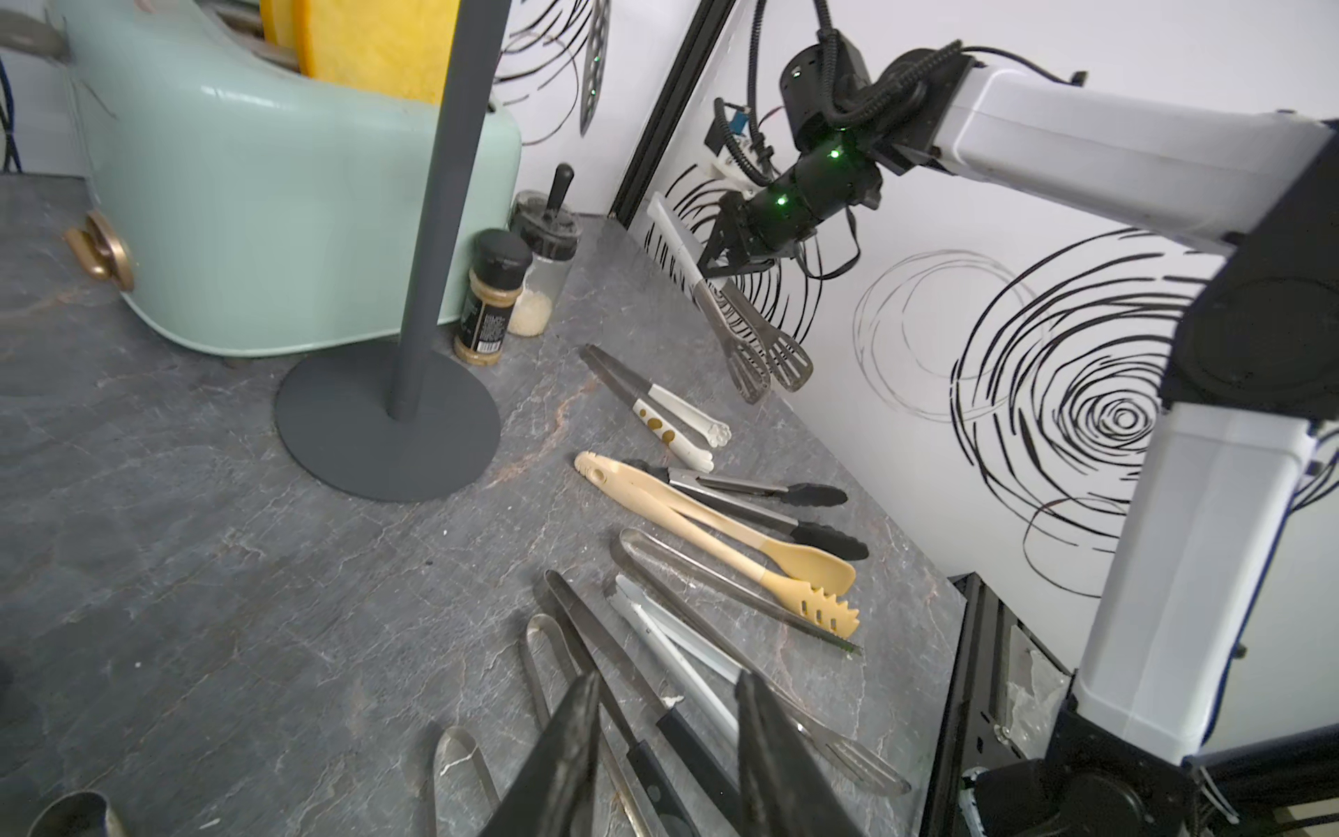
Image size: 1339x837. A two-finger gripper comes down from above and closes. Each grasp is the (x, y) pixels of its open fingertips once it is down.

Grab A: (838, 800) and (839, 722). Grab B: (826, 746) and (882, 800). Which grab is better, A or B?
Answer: A

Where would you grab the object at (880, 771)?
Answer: [[838, 723], [843, 804]]

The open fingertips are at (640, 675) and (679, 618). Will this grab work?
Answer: Yes

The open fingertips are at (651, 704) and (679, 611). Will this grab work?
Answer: Yes

